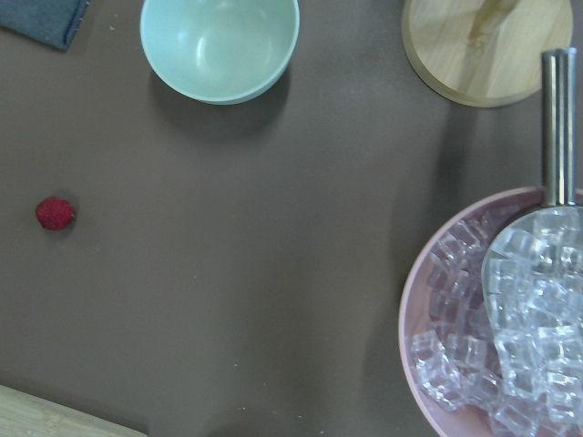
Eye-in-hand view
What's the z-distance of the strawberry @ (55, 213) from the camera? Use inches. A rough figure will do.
15 in
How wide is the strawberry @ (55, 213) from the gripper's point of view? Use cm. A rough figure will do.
3 cm
